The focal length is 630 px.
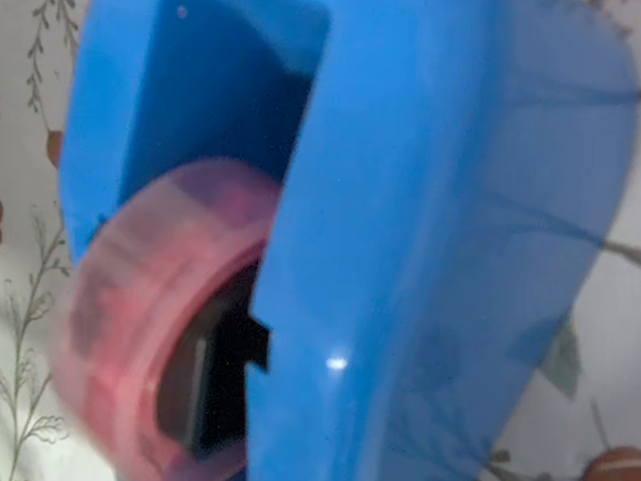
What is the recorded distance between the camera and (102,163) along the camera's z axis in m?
0.090

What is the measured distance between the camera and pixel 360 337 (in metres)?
0.063

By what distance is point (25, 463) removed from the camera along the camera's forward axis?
0.178 meters

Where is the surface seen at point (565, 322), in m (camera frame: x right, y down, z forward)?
(0.037, 0.012, 0.093)

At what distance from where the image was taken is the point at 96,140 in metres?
0.091

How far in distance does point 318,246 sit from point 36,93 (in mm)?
133

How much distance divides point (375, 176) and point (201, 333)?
0.031 meters

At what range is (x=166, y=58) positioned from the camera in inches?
3.31

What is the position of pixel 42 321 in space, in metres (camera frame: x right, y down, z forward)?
(-0.077, 0.022, 0.171)

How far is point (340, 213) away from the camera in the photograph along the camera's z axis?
6.3cm

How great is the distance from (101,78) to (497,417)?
0.073 metres

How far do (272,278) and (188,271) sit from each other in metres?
0.013

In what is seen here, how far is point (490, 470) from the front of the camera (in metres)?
0.099

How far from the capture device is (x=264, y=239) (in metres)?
0.077

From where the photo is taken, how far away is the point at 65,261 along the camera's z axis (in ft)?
0.540

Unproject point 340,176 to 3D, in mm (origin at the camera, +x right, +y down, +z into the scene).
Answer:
(2, -6, 63)

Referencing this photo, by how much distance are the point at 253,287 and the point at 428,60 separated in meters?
0.035
